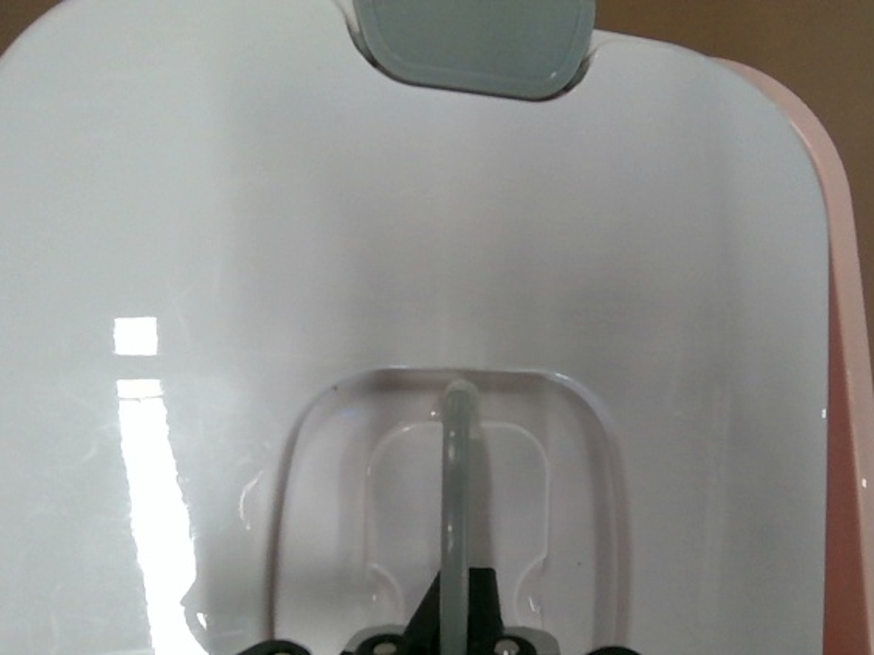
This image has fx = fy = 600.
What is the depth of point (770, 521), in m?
0.228
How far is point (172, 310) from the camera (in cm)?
19.5
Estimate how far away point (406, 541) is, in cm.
19.7
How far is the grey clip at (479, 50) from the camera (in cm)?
21.0
